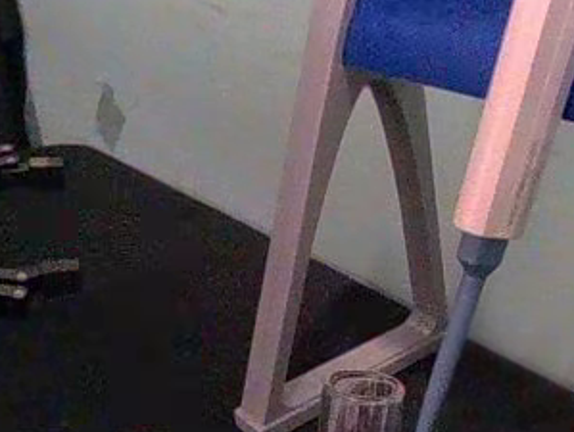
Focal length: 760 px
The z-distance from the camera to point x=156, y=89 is 0.757 m.
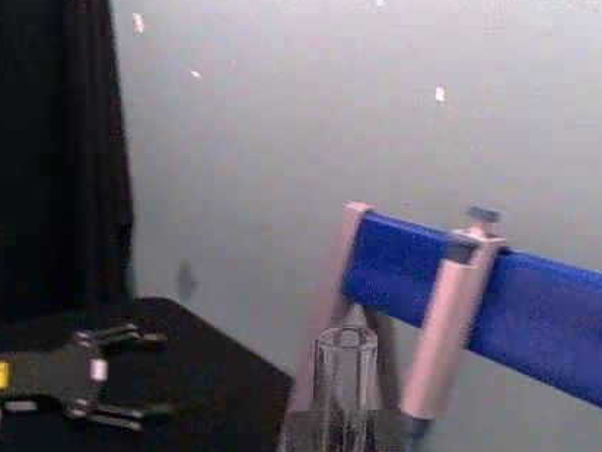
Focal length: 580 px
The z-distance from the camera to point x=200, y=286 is 0.907 m.
